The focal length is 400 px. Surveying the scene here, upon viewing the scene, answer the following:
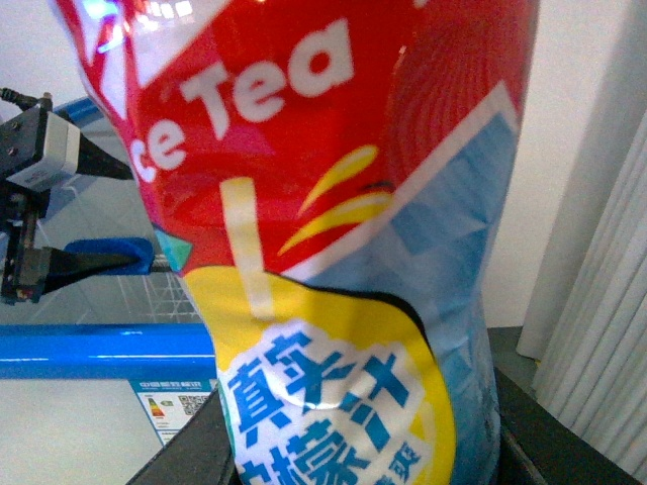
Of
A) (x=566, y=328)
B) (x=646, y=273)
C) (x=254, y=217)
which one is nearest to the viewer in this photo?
(x=254, y=217)

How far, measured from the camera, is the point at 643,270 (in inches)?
22.96

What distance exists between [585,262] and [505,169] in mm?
825

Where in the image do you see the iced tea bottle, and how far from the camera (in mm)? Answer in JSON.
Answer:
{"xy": [335, 231], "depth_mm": 57}

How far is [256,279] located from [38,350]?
353mm

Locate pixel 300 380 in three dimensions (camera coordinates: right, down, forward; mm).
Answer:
(-3, 20, 61)

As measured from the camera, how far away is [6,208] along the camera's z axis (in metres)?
0.27

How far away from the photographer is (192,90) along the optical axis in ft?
0.17

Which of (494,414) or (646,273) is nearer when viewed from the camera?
(494,414)

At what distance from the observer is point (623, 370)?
652mm

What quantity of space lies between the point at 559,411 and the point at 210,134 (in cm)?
103.1

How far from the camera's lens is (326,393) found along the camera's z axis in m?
0.06

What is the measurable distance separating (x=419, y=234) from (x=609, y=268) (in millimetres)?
755

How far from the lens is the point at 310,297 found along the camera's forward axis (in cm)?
5.9

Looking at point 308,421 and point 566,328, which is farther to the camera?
point 566,328

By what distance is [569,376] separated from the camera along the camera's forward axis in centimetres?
79.9

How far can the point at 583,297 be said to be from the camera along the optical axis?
2.468ft

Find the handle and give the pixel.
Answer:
(109,247)

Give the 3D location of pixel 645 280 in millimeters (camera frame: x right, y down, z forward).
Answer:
(469, 48, 581)
